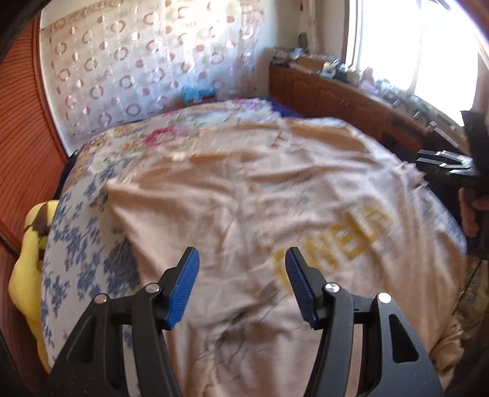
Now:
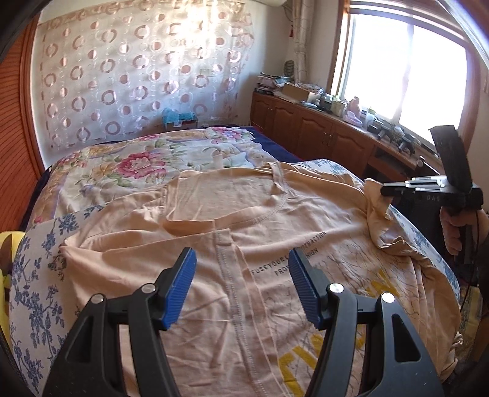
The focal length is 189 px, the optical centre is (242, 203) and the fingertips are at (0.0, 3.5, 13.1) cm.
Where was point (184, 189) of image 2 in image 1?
[205, 139]
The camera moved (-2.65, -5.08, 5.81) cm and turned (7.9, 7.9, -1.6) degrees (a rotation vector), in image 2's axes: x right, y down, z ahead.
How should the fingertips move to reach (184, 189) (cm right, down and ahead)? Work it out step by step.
In image 1: (205, 139)
Lens distortion: too large to triangulate
Depth ≈ 25.6 cm
Right of the camera ≈ -8.2 cm
Down from the camera ≈ -1.9 cm
Offset = (right, down, depth) - fingertips = (-8.2, -1.9, 25.6) - (0.0, 3.5, 13.1) = (-8.2, -5.4, 12.5) cm
Between the fingers? no
